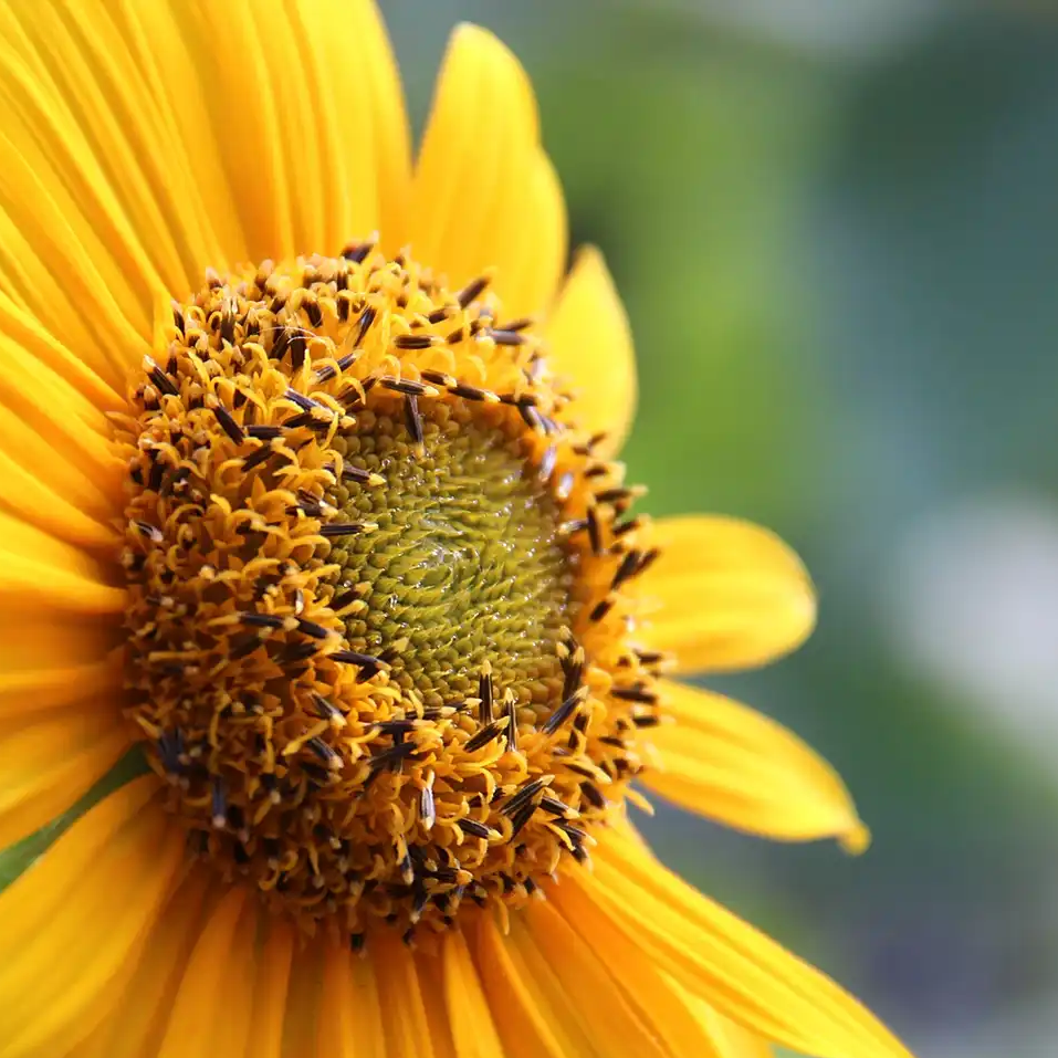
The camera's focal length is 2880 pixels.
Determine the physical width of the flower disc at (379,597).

~7.9 cm

